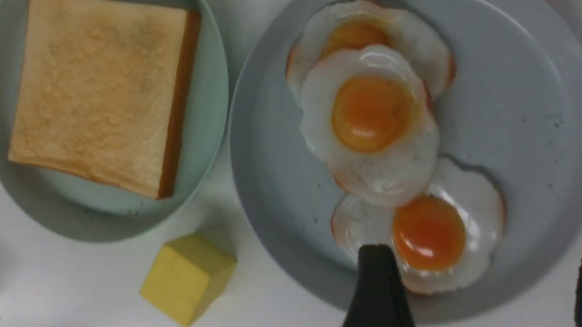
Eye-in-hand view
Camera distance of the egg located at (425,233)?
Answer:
247 millimetres
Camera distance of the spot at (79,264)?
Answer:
330 millimetres
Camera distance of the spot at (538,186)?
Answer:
239 millimetres
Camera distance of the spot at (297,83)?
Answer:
265 millimetres
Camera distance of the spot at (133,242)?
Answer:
316 millimetres
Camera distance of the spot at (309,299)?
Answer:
280 millimetres
